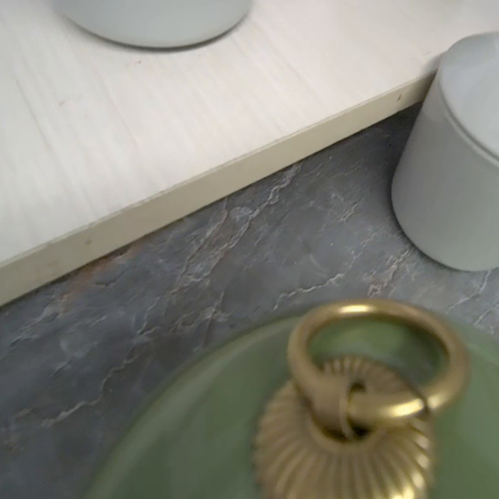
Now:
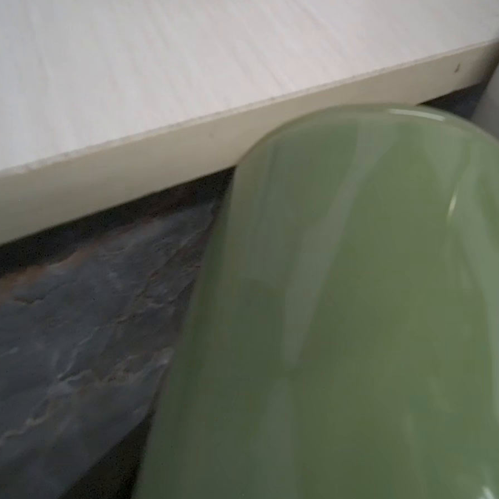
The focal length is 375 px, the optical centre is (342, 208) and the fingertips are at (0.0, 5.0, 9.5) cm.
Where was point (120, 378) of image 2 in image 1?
[180, 329]
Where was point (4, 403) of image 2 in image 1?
[106, 351]
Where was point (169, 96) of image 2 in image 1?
[212, 146]
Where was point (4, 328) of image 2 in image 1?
[93, 303]
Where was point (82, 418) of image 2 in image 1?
[160, 356]
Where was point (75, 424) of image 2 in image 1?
[156, 360]
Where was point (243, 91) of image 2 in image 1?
[257, 137]
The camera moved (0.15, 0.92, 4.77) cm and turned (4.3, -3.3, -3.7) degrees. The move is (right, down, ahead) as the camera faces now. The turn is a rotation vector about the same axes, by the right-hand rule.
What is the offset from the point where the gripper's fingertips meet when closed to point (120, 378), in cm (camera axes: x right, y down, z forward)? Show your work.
In image 1: (180, 329)
Lens distortion: small
Corrected for the turn = (180, 329) rotated by (-4.3, 3.3, 3.7) degrees = (193, 347)
Parallax in x = 193 - 120 = 73 px
Pixels from centre = 193 - 342 = -149 px
Depth = (focal length * move right - pixels from centre * move ahead) / parallax = (375 * 0.15 - (-149) * 4.77) / 73 = (56.25 - (-710.73)) / 73 = 766.98 / 73 = 10.5 cm
Right of the camera ≈ -6.2 cm
Down from the camera ≈ 4.5 cm
From the fingertips = (right, down, depth) - fingertips = (-6.2, 4.5, 10.5) - (0.0, 5.0, 9.5) = (-6.2, -0.5, 1.0) cm
Between the fingers? no
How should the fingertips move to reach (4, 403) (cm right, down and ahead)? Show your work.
In image 1: (106, 351)
Lens distortion: small
Corrected for the turn = (106, 351) rotated by (-4.3, 3.3, 3.7) degrees = (119, 364)
Parallax in x = 119 - 4 = 115 px
Pixels from centre = 119 - 342 = -223 px
Depth = (focal length * move right - pixels from centre * move ahead) / parallax = (375 * 0.15 - (-223) * 4.77) / 115 = (56.25 - (-1063.71)) / 115 = 1119.96 / 115 = 9.7 cm
Right of the camera ≈ -8.8 cm
Down from the camera ≈ 4.8 cm
From the fingertips = (right, down, depth) - fingertips = (-8.8, 4.8, 9.7) - (0.0, 5.0, 9.5) = (-8.8, -0.2, 0.2) cm
Between the fingers? no
